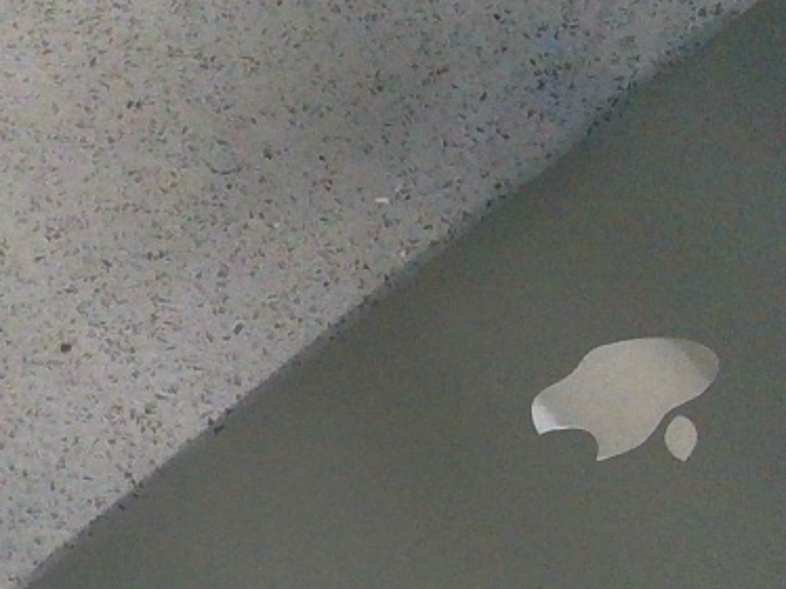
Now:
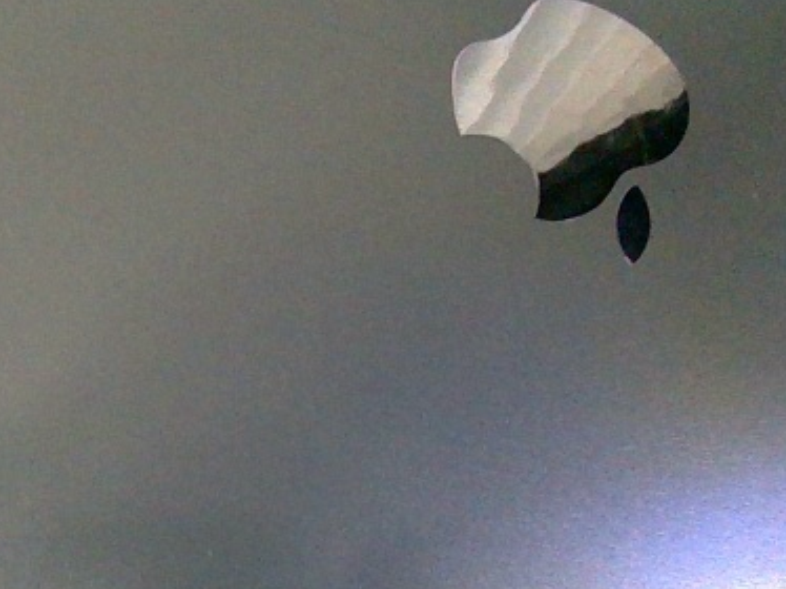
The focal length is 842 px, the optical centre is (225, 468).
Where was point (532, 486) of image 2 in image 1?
out of view
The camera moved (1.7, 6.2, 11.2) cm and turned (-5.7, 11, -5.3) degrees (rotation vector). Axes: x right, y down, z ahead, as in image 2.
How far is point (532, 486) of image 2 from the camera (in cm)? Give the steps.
In image 1: out of view, so can't triangulate
Depth by eye ≈ 10.2 cm
